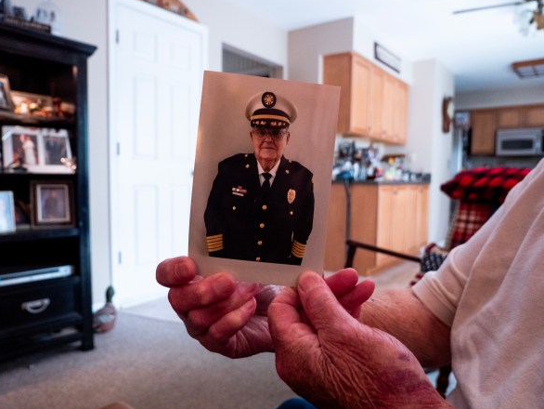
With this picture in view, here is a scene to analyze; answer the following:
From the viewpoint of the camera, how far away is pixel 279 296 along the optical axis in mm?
551

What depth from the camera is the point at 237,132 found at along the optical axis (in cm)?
55

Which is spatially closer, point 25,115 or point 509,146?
point 25,115

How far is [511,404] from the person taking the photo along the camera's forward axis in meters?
0.53

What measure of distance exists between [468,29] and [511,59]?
1.63 meters

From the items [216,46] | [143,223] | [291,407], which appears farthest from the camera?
[216,46]

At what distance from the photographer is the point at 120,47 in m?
2.85

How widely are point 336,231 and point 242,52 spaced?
7.09ft

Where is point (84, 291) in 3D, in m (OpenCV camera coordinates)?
(-1.05, 0.48, 2.14)

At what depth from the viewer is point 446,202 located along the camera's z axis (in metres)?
6.44

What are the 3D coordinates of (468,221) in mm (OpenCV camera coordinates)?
(972, 85, 1892)

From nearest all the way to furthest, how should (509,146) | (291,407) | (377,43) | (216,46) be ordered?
(291,407)
(216,46)
(377,43)
(509,146)

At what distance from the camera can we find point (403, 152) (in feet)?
19.3

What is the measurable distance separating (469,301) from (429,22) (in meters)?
4.48

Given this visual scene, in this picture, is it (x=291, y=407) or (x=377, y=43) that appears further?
(x=377, y=43)

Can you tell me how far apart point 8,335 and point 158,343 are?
2.47ft

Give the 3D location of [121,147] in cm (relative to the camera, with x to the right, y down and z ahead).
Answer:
(-114, -43, 291)

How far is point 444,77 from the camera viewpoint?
5957 millimetres

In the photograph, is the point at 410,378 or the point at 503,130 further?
the point at 503,130

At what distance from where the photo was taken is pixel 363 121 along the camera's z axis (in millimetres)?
4636

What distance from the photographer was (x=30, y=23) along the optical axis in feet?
6.34

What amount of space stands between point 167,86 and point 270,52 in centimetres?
163

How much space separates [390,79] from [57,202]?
446 cm
